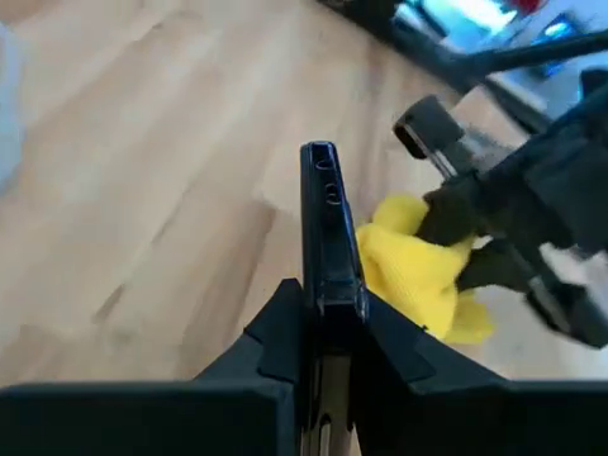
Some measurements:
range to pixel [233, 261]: 23.5 cm
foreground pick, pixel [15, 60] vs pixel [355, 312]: pixel [355, 312]
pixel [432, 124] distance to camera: 26.5 cm
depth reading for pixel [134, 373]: 17.7 cm
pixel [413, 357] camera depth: 6.6 cm
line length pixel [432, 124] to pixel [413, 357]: 22.6 cm
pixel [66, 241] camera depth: 19.5 cm
